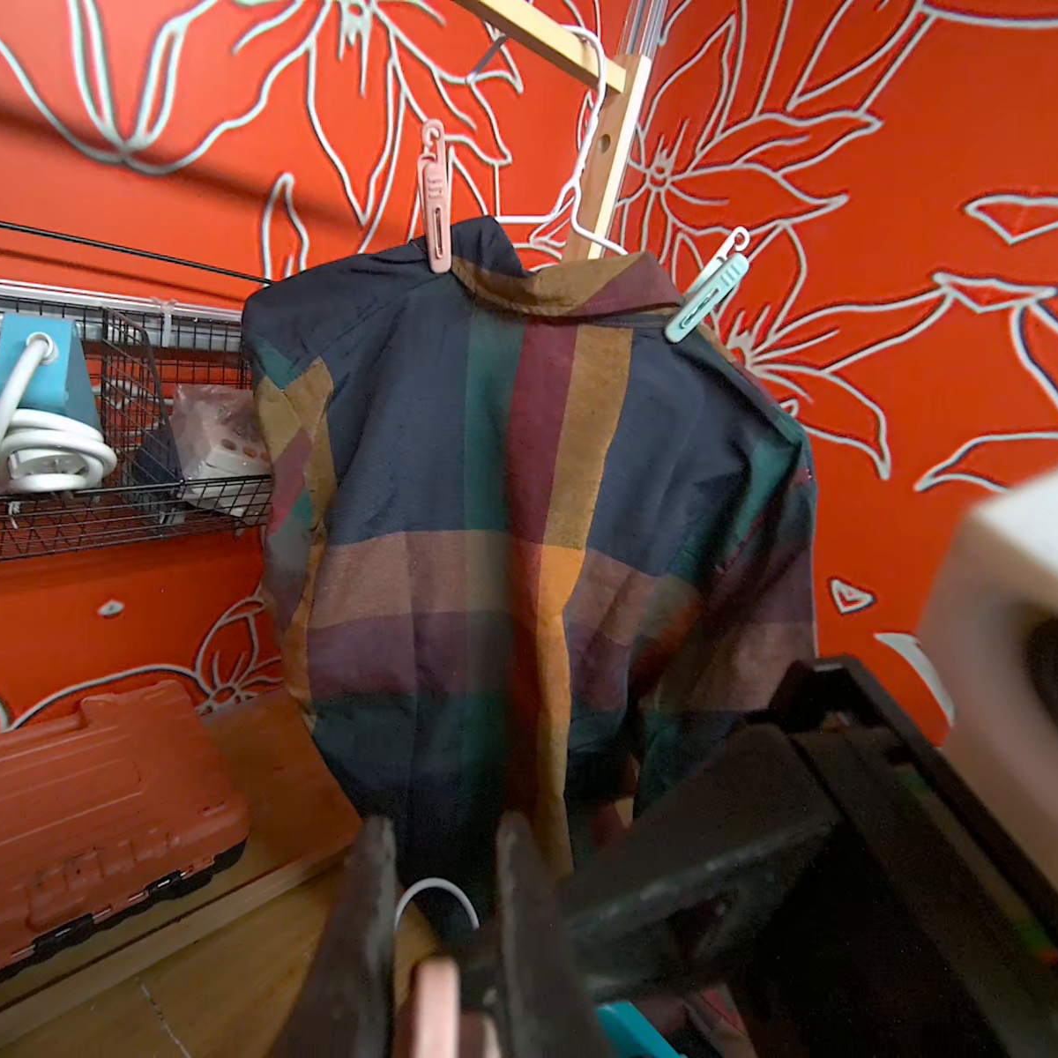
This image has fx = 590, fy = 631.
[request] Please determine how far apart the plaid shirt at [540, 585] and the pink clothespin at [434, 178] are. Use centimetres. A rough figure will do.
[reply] 23cm
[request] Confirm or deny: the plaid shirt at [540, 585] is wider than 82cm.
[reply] No
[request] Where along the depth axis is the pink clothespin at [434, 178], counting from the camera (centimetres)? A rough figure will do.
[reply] 33cm
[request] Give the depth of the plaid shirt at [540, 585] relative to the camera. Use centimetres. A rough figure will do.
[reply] 36cm
